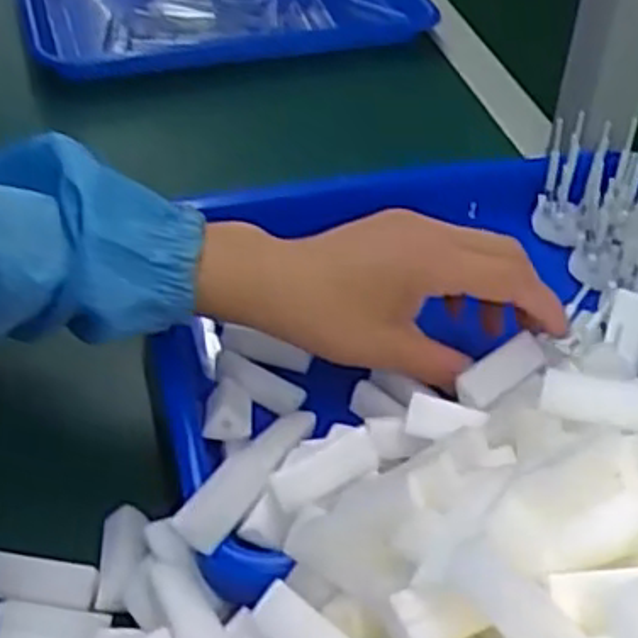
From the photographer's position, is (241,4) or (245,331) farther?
(241,4)

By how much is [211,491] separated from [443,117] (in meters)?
0.445

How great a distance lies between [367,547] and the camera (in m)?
0.335

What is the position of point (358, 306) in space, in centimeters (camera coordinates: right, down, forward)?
(1.8, -0.6, 43.7)

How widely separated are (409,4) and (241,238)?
0.433m

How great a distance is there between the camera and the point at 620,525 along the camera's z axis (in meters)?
0.301

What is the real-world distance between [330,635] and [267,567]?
0.173 ft

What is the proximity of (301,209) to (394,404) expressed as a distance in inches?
6.58

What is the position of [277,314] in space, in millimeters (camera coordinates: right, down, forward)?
(-19, -2, 448)

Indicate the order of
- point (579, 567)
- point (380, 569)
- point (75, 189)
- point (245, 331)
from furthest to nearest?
1. point (245, 331)
2. point (75, 189)
3. point (380, 569)
4. point (579, 567)

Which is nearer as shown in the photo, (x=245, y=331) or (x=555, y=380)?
(x=555, y=380)

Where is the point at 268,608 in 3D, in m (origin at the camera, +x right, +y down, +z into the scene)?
(-0.018, 0.103, 0.346)

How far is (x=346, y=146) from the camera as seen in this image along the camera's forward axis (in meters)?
0.777

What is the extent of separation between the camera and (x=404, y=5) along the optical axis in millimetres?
812

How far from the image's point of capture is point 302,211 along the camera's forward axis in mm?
579

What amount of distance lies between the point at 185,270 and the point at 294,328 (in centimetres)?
5.9

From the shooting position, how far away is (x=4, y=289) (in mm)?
412

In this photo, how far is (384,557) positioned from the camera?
1.070 ft

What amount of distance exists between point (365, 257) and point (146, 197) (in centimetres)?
10.2

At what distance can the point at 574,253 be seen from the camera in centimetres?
55.6

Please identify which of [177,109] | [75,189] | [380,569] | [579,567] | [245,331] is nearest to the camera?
[579,567]

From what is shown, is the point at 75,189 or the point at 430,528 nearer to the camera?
the point at 430,528

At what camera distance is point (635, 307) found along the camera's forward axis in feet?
1.591
